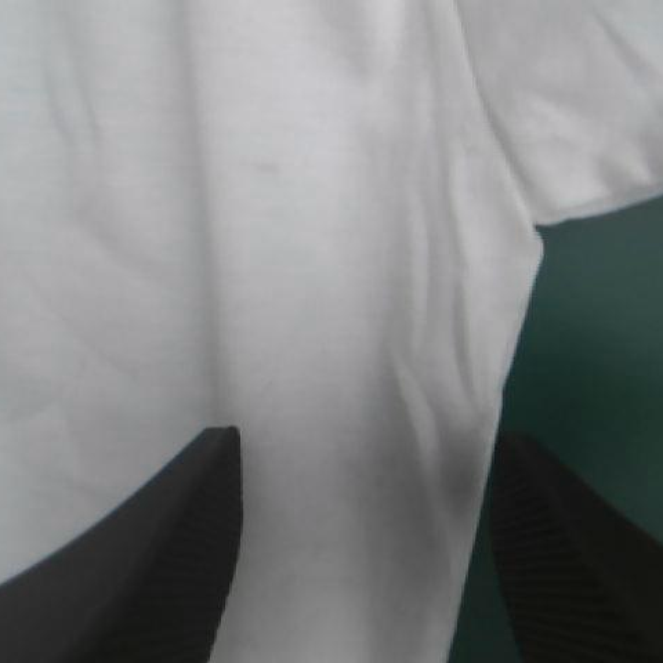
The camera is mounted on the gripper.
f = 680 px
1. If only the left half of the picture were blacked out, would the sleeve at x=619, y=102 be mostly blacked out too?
no
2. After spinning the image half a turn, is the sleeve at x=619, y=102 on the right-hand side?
no
